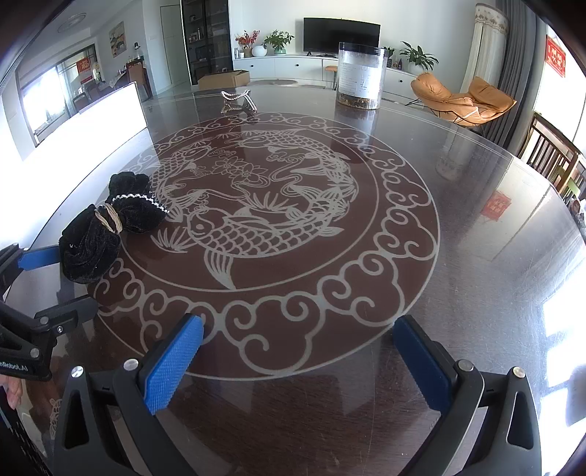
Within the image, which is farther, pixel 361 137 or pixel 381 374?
pixel 361 137

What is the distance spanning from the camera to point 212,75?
6.760 ft

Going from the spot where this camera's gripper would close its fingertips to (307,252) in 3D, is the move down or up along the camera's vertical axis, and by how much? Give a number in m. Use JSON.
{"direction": "up", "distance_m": 0.036}

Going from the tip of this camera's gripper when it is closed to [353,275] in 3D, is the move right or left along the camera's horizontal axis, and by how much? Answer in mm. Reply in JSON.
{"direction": "right", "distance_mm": 33}

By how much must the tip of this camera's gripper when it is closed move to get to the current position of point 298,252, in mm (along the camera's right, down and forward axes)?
(0, -36, 15)

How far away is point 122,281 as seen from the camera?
0.423ft

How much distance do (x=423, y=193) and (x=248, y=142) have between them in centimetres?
19.6

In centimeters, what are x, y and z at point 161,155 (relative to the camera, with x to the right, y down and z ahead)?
(-17.4, -12.4, 23.3)

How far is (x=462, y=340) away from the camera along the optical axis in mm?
105

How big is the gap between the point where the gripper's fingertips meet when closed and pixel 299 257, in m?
0.04

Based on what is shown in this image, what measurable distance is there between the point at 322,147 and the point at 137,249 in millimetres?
205

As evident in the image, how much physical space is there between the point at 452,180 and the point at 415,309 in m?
0.18

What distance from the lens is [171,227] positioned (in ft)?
0.52

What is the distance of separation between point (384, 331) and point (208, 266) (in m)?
0.11

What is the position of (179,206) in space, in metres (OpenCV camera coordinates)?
(-0.100, -0.039, 0.172)

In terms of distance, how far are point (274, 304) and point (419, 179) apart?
187mm

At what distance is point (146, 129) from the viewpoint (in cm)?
31.0

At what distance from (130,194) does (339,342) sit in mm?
173

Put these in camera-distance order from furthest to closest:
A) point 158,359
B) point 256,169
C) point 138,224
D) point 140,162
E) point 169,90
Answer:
point 169,90, point 140,162, point 256,169, point 138,224, point 158,359

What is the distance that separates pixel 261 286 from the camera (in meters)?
0.13

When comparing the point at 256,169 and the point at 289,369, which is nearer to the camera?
the point at 289,369

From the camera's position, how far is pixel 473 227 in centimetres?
16.1

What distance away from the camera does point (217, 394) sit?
0.09 m

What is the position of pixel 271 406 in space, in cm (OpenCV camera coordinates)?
(-1.2, 7.5, 9.1)

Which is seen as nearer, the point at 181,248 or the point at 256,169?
the point at 181,248

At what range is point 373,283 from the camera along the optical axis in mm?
131

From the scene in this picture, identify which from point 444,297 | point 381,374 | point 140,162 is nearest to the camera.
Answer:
point 381,374
